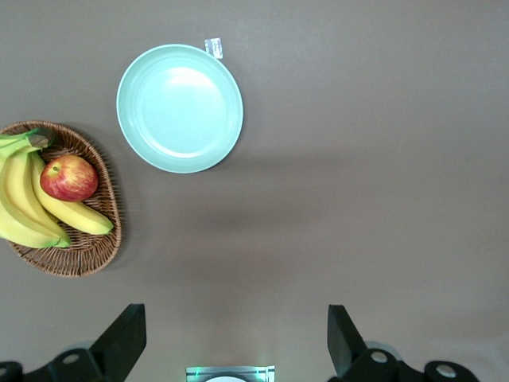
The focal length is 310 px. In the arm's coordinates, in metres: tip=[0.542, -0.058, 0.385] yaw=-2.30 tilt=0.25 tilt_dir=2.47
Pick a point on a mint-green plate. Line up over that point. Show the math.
Mint-green plate: at (180, 111)
Spot straight below the gripper: (246, 156)
Gap right in the image ≈ -0.107 m
Gap up in the image ≈ 0.076 m
Image right, in the arm's axes = (cos(yaw), sin(yaw)) = (cos(-2.30), sin(-2.30)) = (-0.666, -0.746)
Image up, in the arm's axes = (-sin(yaw), cos(yaw)) = (0.746, -0.666)
Move = gap right · image right + gap up · image up = -0.107 · (-0.666, -0.746) + 0.076 · (0.746, -0.666) = (0.128, 0.029) m
Goal = tip + move = (0.542, -0.058) + (0.128, 0.029) = (0.670, -0.029) m
Length of the move = √(0.128² + 0.029²) = 0.131 m
Lined up before moving (within 0.02 m)? 0.131 ≥ 0.02, so no
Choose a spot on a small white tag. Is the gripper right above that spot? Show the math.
Small white tag: at (212, 44)
Spot straight below the gripper: (246, 156)
Gap right in the image ≈ -0.049 m
Gap up in the image ≈ 0.178 m
Image right, in the arm's axes = (cos(yaw), sin(yaw)) = (cos(-2.30), sin(-2.30)) = (-0.666, -0.746)
Image up, in the arm's axes = (-sin(yaw), cos(yaw)) = (0.746, -0.666)
Move = gap right · image right + gap up · image up = -0.049 · (-0.666, -0.746) + 0.178 · (0.746, -0.666) = (0.165, -0.082) m
Goal = tip + move = (0.542, -0.058) + (0.165, -0.082) = (0.707, -0.140) m
Length of the move = √(0.165² + (-0.082)²) = 0.184 m
Lined up (within 0.02 m)? 0.184 ≥ 0.02, so no
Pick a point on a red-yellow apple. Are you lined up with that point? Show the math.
Red-yellow apple: at (67, 178)
Spot straight below the gripper: (246, 156)
Gap right in the image ≈ -0.270 m
Gap up in the image ≈ -0.012 m
Image right, in the arm's axes = (cos(yaw), sin(yaw)) = (cos(-2.30), sin(-2.30)) = (-0.666, -0.746)
Image up, in the arm's axes = (-sin(yaw), cos(yaw)) = (0.746, -0.666)
Move = gap right · image right + gap up · image up = -0.270 · (-0.666, -0.746) + (-0.012) · (0.746, -0.666) = (0.171, 0.209) m
Goal = tip + move = (0.542, -0.058) + (0.171, 0.209) = (0.713, 0.151) m
Length of the move = √(0.171² + 0.209²) = 0.270 m
Lined up (within 0.02 m)? 0.270 ≥ 0.02, so no
